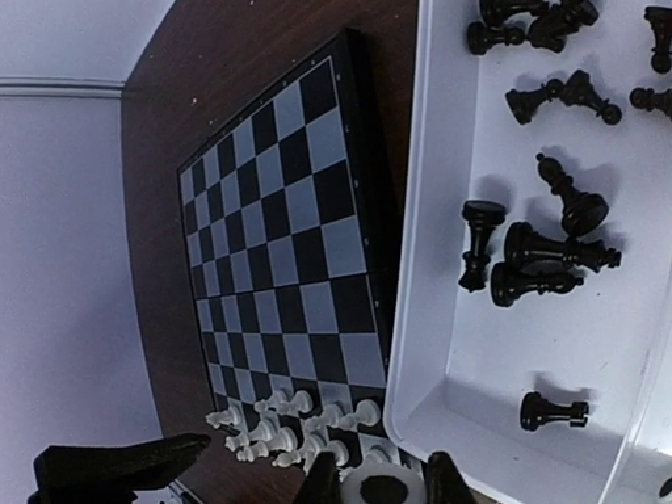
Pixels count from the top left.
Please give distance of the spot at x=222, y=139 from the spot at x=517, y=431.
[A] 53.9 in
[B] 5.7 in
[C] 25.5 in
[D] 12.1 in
[D]
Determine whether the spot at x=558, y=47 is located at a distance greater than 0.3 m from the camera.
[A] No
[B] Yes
[A]
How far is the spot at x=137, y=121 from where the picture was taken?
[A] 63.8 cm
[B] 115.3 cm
[A]
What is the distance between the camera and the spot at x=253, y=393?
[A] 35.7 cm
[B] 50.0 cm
[A]
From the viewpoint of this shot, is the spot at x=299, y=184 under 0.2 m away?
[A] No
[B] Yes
[A]
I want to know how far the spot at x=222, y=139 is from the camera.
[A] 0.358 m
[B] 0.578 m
[A]
